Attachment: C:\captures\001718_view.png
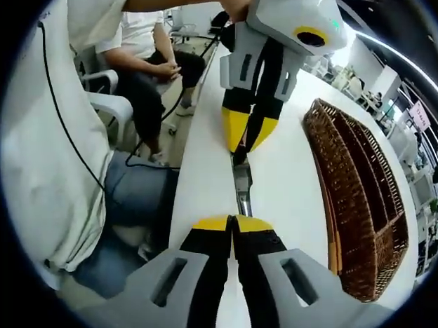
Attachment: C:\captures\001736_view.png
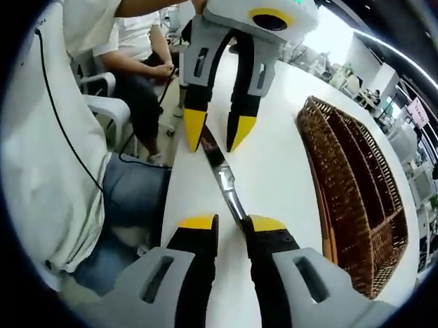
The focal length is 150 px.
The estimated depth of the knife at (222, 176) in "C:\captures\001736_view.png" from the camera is 5.9 inches.
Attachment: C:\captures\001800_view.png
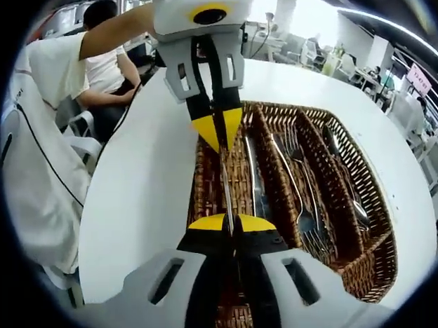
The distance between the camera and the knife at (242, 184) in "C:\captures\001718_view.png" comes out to 5.7 inches.
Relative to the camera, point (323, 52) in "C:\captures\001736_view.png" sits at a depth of 87.7 inches.
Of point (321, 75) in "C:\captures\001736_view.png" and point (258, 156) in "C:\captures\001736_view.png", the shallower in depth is point (258, 156) in "C:\captures\001736_view.png".
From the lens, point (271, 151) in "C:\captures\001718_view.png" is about 7.1 inches away.
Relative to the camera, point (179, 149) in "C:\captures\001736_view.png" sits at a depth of 6.2 inches.
